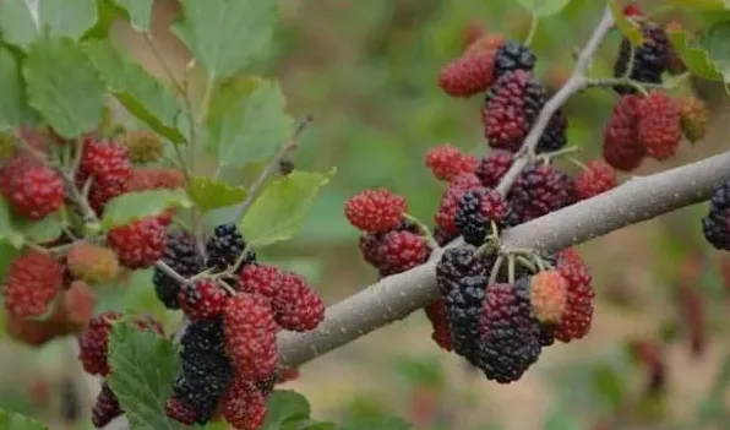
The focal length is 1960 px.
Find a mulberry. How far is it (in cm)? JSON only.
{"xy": [507, 333], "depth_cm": 49.0}
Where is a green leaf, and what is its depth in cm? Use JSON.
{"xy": [136, 90], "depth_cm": 54.1}
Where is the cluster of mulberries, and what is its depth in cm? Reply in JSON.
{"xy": [508, 309], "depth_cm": 48.9}
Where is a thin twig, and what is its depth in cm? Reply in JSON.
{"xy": [557, 101], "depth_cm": 56.0}
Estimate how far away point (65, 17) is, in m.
0.531
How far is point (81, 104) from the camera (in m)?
0.512
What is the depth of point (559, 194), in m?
0.539
